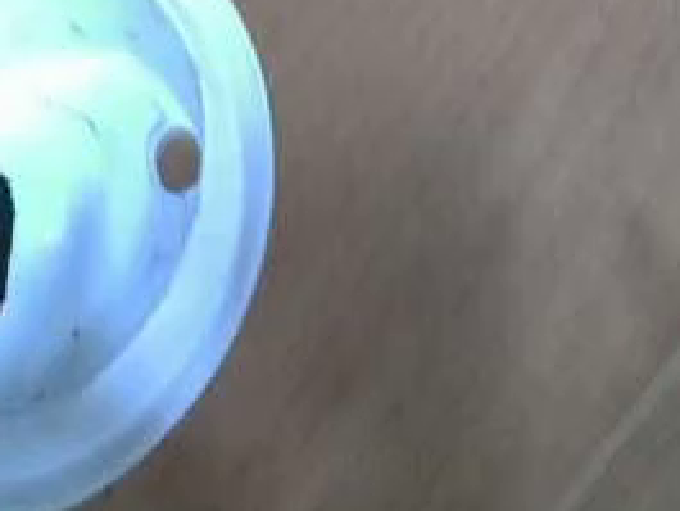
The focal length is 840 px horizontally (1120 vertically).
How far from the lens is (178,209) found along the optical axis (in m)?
0.16

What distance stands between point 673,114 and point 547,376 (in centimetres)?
5.1

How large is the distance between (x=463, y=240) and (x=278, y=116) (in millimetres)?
44

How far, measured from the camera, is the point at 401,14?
0.602 feet

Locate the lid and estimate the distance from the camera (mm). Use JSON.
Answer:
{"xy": [37, 317], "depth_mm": 156}

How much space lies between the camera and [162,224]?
0.16m

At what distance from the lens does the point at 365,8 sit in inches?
7.25

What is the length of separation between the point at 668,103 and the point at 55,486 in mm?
133

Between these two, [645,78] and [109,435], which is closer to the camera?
[109,435]

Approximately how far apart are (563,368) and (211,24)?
8.5 cm

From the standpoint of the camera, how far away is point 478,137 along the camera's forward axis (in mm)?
174

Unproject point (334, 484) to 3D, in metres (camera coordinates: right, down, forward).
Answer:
(-0.001, 0.032, 0.156)

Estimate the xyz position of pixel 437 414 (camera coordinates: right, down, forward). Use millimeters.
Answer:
(18, 22, 159)

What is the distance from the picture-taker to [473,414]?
15.9 centimetres

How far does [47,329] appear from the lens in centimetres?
15.5

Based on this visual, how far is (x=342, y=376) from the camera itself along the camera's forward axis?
6.36 inches
